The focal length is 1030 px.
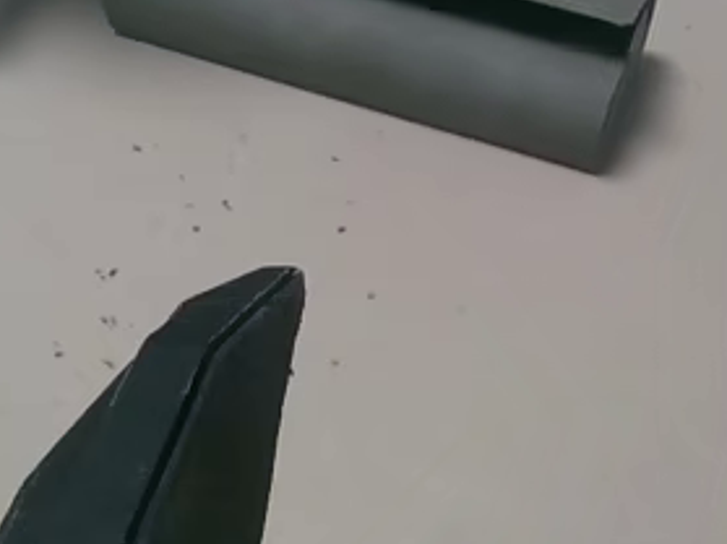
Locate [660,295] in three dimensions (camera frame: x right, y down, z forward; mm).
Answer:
(70, 5, 238)

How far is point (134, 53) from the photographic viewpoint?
0.976ft

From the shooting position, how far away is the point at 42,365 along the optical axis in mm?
219

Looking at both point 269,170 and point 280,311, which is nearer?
point 280,311

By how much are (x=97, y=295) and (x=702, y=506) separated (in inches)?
5.35

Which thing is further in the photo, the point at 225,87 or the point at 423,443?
the point at 225,87

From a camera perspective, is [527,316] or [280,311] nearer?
[280,311]

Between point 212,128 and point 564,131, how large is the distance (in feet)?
0.304

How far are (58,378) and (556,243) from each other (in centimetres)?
11.7

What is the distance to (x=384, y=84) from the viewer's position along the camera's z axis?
0.914 ft

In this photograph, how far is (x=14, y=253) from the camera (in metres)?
0.241

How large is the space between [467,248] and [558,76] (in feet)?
0.171

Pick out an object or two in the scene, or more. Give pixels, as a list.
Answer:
- grey glasses case (379, 24)

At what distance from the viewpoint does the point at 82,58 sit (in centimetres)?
29.4

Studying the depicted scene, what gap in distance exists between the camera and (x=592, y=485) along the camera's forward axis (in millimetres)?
202

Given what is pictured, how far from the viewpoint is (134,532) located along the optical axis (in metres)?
0.082

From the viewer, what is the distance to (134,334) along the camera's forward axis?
0.742ft

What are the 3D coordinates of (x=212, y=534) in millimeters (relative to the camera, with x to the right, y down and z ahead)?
(-13, 24, 96)
